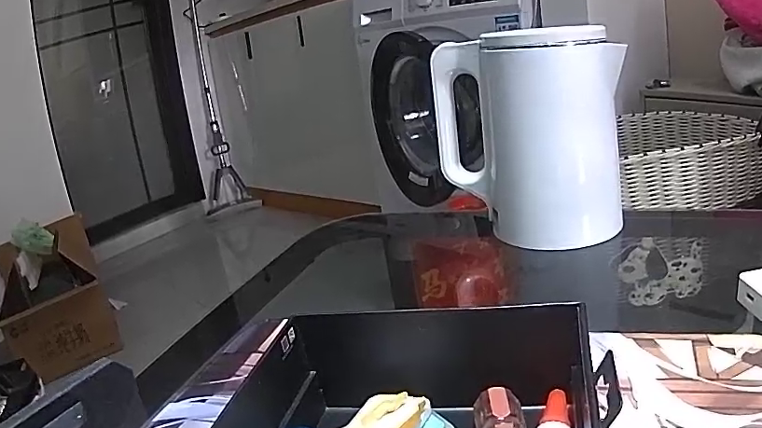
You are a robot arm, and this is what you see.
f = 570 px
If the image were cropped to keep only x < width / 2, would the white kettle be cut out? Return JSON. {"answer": "yes"}
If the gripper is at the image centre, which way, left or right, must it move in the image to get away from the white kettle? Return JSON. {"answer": "left"}
